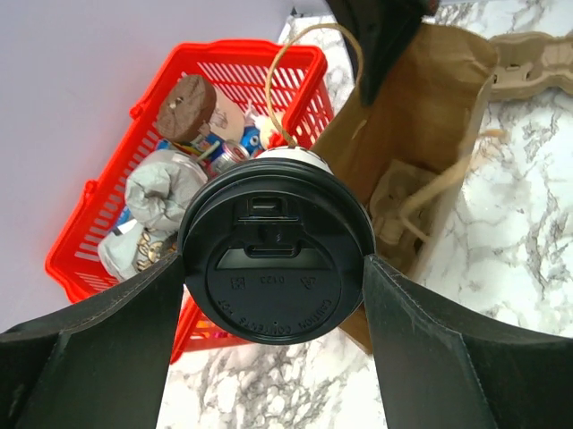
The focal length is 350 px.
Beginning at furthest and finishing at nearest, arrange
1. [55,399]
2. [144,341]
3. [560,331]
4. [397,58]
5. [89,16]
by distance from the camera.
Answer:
1. [89,16]
2. [560,331]
3. [397,58]
4. [144,341]
5. [55,399]

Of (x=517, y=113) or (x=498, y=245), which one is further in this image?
(x=517, y=113)

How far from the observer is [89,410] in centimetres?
7.6

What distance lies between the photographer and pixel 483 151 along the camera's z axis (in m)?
0.559

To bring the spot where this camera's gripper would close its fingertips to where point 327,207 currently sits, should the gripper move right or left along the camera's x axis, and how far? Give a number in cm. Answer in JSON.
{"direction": "right", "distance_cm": 2.1}

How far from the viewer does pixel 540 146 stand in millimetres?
525

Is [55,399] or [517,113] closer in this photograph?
[55,399]

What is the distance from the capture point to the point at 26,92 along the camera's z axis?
48.8 centimetres

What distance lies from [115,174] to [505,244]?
620mm

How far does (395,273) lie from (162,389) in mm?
88

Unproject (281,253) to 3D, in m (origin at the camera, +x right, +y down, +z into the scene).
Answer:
(-0.003, 0.014, 0.144)

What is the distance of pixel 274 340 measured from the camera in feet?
0.525

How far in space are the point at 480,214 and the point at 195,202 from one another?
0.505 m

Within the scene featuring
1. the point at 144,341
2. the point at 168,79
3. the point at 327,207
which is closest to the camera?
the point at 144,341

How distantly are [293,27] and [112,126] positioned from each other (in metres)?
0.532

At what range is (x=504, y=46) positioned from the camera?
1.794 feet

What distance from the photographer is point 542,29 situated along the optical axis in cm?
59.1

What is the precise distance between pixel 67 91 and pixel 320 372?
58.2 cm

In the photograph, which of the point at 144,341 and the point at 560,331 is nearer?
the point at 144,341

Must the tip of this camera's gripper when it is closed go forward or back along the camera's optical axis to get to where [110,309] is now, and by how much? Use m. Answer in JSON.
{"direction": "back", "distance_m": 0.063}

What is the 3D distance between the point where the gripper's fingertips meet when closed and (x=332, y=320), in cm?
3.7

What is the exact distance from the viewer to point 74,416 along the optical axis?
0.072m

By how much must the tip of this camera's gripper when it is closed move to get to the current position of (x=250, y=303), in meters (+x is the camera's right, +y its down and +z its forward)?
(-0.010, 0.018, 0.003)

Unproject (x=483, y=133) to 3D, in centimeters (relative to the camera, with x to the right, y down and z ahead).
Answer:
(31.9, -13.9, 56.8)

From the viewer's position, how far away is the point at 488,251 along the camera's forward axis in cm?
50.4

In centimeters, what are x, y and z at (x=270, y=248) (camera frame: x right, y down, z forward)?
(-0.7, 1.2, 14.4)

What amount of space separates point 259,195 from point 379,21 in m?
0.189
